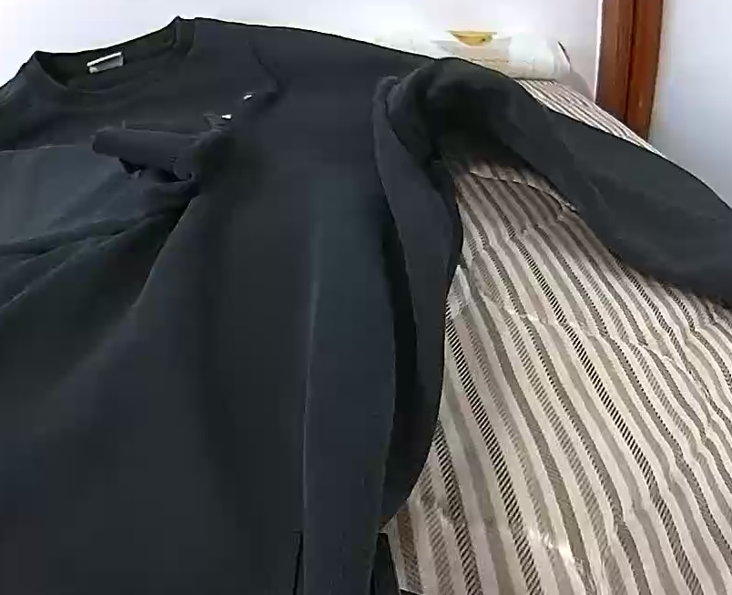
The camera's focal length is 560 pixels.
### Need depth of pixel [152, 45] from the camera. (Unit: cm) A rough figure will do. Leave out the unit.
49

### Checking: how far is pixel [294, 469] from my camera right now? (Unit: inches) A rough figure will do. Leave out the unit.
6

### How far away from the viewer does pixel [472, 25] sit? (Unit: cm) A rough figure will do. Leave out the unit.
56

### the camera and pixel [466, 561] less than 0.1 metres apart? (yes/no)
No

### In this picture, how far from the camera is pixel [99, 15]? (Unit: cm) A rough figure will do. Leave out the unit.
49

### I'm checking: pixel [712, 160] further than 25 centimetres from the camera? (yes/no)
Yes

